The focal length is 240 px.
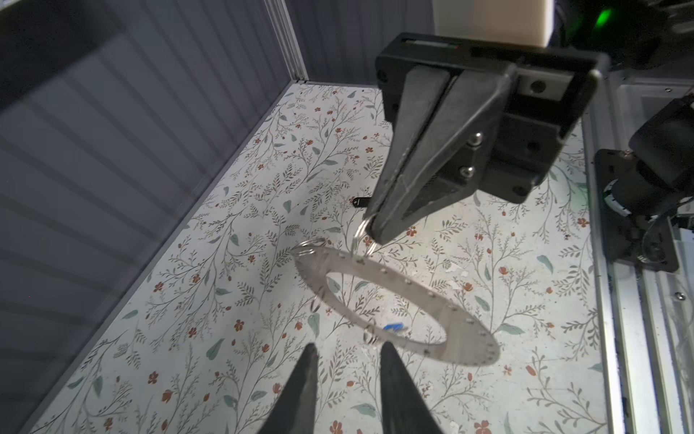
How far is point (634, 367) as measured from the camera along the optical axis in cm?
27.7

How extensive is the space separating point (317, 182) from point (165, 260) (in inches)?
13.26

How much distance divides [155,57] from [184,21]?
0.313 ft

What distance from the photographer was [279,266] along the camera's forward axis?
42.8 cm

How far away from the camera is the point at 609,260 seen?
33.6cm

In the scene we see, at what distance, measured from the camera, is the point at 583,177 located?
40.6 centimetres

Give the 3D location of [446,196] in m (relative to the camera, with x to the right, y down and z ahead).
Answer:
(0.056, -0.011, 0.138)

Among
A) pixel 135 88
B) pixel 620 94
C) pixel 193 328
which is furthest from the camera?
pixel 620 94

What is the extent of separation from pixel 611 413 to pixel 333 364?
1.028 ft

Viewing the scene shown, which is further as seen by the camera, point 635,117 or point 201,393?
point 635,117

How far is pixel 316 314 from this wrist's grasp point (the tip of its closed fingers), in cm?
29.8

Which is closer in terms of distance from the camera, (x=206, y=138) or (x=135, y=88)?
(x=135, y=88)

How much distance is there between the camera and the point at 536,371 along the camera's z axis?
0.291 metres

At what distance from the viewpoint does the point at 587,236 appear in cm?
35.7

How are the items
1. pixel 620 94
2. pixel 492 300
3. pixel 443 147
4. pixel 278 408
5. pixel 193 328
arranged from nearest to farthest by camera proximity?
pixel 278 408 < pixel 443 147 < pixel 492 300 < pixel 193 328 < pixel 620 94

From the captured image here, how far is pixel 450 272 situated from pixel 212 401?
0.383 m

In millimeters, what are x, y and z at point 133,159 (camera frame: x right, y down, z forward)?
(-395, -99, 450)

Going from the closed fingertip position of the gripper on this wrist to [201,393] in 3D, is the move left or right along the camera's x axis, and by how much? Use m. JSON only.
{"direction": "left", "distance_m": 0.207}

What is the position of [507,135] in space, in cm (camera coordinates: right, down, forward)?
(8.3, -4.0, 12.6)

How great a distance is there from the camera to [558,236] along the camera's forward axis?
0.365 metres

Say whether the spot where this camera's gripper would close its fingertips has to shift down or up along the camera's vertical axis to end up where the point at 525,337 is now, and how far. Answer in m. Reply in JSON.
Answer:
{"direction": "down", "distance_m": 0.092}

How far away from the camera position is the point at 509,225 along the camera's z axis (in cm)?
38.8

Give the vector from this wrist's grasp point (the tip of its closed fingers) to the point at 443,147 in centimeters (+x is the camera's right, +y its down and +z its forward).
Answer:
(4.3, -7.9, 1.1)

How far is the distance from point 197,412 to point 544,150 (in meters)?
0.468

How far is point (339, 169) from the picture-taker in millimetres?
520

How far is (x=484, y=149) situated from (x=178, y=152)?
59.2 cm

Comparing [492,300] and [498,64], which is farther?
[492,300]
